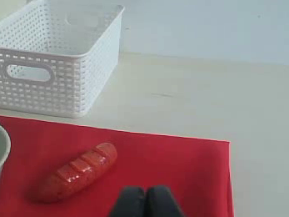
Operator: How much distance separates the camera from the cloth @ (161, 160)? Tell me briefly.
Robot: The cloth @ (161, 160) lies at roughly 43.1 cm from the camera.
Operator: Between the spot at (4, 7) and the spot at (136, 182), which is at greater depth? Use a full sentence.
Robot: Of the spot at (4, 7) and the spot at (136, 182), the one farther from the camera is the spot at (4, 7).
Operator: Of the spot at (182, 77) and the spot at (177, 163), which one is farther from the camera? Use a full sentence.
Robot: Of the spot at (177, 163) and the spot at (182, 77), the one with the larger depth is the spot at (182, 77).
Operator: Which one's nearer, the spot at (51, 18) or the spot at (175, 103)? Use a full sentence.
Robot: Measured from the camera, the closer of the spot at (51, 18) and the spot at (175, 103) is the spot at (175, 103).
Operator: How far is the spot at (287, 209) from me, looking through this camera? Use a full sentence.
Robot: The z-distance from the camera to the spot at (287, 209) is 39.4 cm.
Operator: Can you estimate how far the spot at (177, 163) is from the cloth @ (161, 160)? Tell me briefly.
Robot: Straight-line distance, the cloth @ (161, 160) to the spot at (177, 163): 1.7 cm.
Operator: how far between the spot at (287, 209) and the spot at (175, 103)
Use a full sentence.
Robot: The actual distance between the spot at (287, 209) and the spot at (175, 103) is close to 21.3 cm.
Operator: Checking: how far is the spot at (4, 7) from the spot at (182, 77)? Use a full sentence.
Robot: The distance of the spot at (4, 7) from the spot at (182, 77) is about 27.2 cm.
